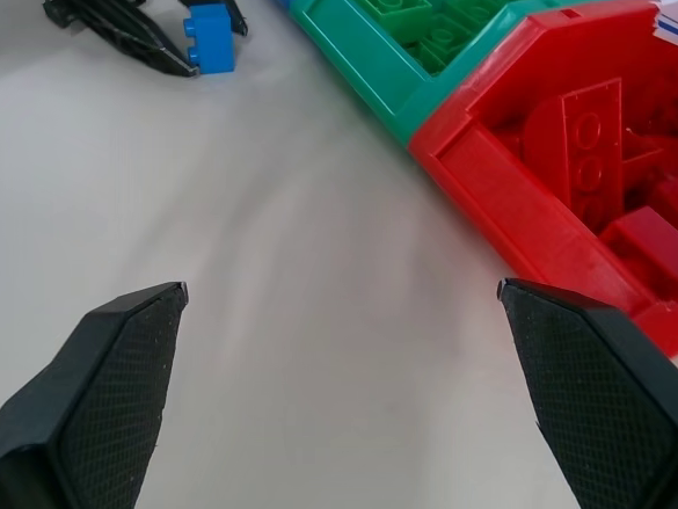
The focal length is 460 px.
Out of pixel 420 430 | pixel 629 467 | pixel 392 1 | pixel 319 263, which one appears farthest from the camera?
pixel 392 1

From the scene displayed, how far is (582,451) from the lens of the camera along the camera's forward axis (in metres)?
0.07

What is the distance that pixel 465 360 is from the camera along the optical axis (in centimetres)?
17.2

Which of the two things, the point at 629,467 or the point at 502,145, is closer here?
the point at 629,467

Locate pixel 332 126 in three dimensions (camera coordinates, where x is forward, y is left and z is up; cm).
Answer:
(23.7, 0.4, 6.6)

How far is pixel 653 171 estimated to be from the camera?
203 millimetres

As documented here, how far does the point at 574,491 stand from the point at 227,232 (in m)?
0.15

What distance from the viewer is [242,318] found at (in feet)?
0.56

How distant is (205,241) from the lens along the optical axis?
188mm

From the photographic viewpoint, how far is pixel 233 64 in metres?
0.25

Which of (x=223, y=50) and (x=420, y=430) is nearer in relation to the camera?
(x=420, y=430)

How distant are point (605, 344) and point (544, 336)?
1.7cm

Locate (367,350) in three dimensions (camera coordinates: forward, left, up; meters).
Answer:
(0.170, -0.011, -0.036)

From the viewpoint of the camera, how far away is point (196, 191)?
0.663 ft

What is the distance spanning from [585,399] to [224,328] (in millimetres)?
126

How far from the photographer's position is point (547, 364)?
0.08 meters

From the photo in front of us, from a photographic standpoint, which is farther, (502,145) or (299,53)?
(299,53)

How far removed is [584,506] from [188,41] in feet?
0.91

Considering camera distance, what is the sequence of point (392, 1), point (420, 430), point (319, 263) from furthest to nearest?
point (392, 1), point (319, 263), point (420, 430)

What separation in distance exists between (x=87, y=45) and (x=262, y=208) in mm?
151

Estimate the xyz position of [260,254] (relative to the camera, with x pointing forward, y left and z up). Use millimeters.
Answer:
(188, 33, 0)

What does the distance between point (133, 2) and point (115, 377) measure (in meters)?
0.27

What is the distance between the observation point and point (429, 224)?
20.8 cm
